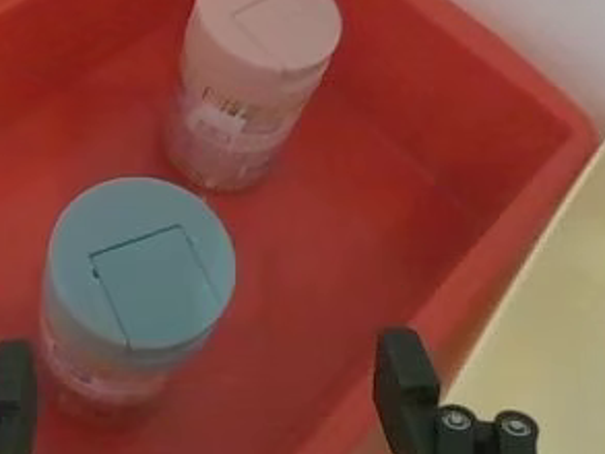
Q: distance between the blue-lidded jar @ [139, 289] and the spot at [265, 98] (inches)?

3.4 in

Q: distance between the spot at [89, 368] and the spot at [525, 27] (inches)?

9.0 in

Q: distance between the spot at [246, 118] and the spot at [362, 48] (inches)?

3.2 in

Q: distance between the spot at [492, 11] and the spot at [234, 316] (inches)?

6.5 in

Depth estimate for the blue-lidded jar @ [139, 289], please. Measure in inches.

7.9 in

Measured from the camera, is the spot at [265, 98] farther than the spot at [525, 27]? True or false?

false

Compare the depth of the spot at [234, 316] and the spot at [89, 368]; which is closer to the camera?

the spot at [89, 368]

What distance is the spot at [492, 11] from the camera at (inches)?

13.5 in

